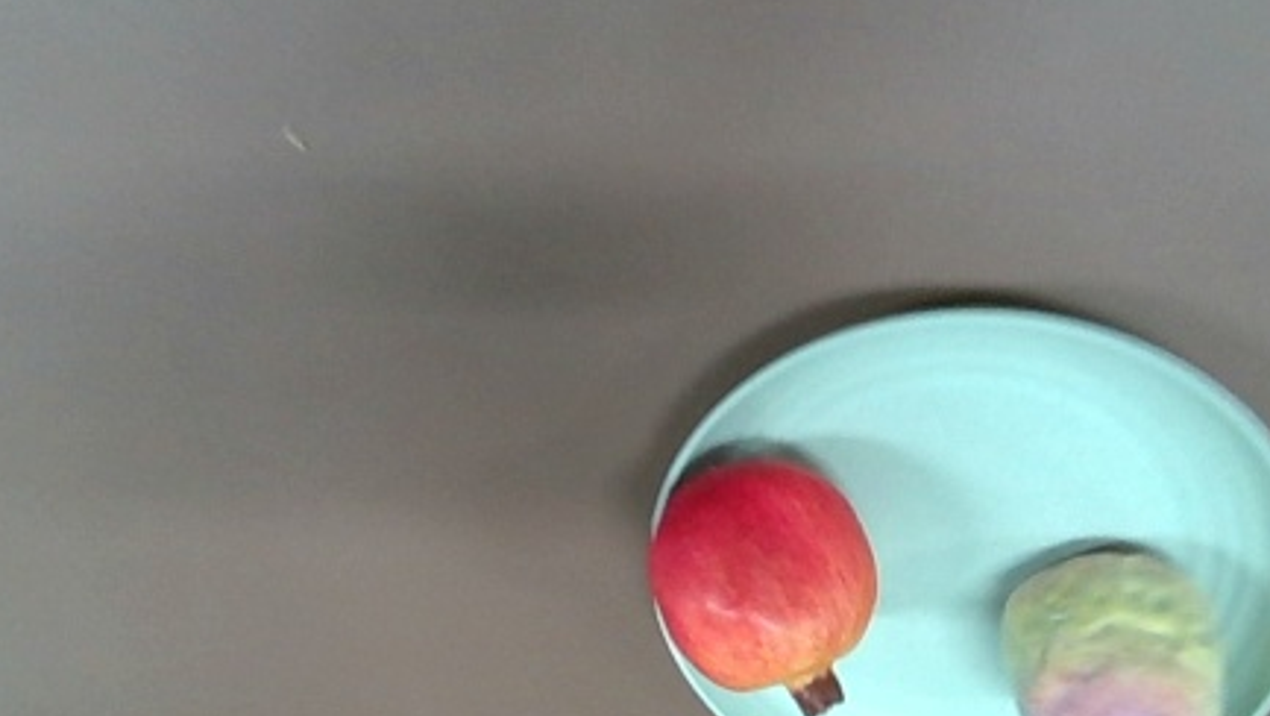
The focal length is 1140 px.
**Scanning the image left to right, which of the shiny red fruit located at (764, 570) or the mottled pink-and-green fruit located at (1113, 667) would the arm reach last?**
the mottled pink-and-green fruit

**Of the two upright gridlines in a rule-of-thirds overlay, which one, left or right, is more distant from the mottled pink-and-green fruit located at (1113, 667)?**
left

